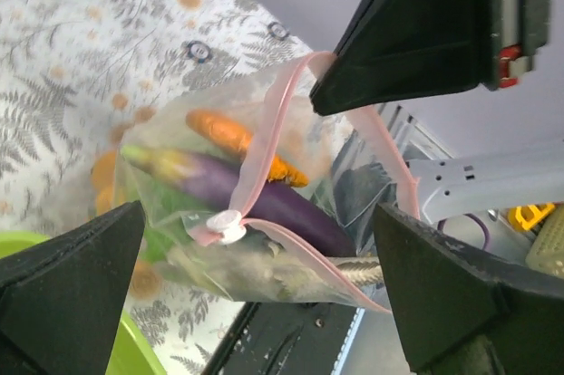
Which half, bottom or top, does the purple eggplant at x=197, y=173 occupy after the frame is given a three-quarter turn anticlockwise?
top
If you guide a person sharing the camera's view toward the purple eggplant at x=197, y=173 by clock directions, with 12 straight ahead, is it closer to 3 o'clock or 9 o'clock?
9 o'clock
